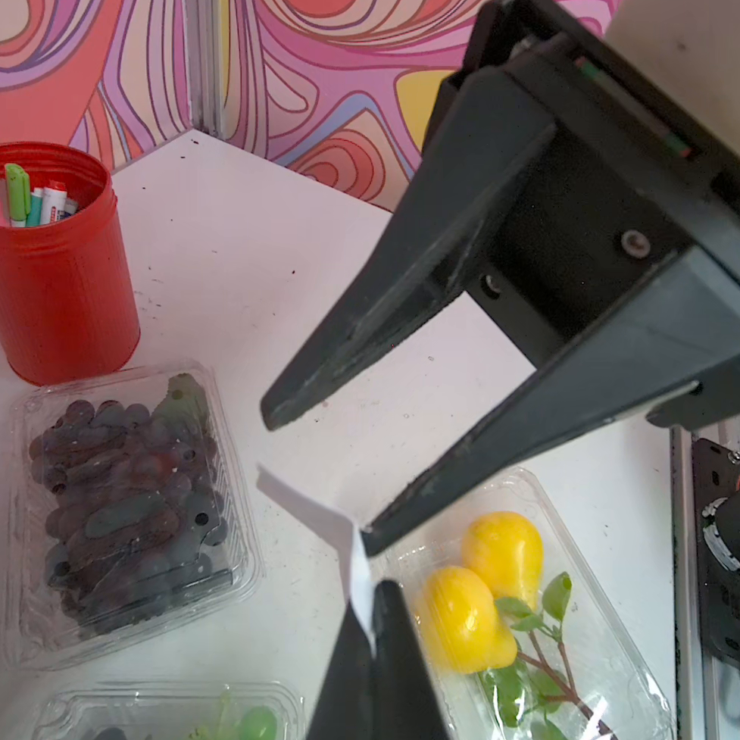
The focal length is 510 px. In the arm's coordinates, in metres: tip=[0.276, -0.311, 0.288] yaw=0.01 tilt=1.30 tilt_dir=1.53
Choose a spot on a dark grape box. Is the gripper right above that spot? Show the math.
Dark grape box: pixel (135, 545)
Spot straight below the gripper: below the image
Offset right in the image: about -0.102 m
Offset up in the image: about 0.099 m
Image right, in the arm's axes = (cos(yaw), sin(yaw)) = (cos(0.01), sin(0.01)) = (1.000, 0.010)
Image up, in the arm's axes = (-sin(yaw), cos(yaw)) = (-0.010, 1.000)
Move = offset right * image right + offset up * image up = -0.102 * (1.000, 0.010) + 0.099 * (-0.010, 1.000) = (-0.103, 0.098) m
Goal = tip + move = (0.276, -0.311) + (-0.103, 0.098) = (0.173, -0.213) m
Length of the move = sqrt((-0.103)^2 + 0.098^2) = 0.142 m
Lined up (within 0.02 m)? 0.142 >= 0.02, so no
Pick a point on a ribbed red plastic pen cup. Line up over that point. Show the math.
Ribbed red plastic pen cup: pixel (54, 283)
Spot straight below the gripper: below the image
Offset right in the image: about -0.204 m
Offset up in the image: about 0.252 m
Image right, in the arm's axes = (cos(yaw), sin(yaw)) = (cos(0.01), sin(0.01)) = (1.000, 0.010)
Image up, in the arm's axes = (-sin(yaw), cos(yaw)) = (-0.010, 1.000)
Move = offset right * image right + offset up * image up = -0.204 * (1.000, 0.010) + 0.252 * (-0.010, 1.000) = (-0.207, 0.250) m
Goal = tip + move = (0.276, -0.311) + (-0.207, 0.250) = (0.069, -0.061) m
Length of the move = sqrt((-0.207)^2 + 0.250^2) = 0.325 m
Lined up before the move (within 0.02 m)? 0.325 >= 0.02, so no
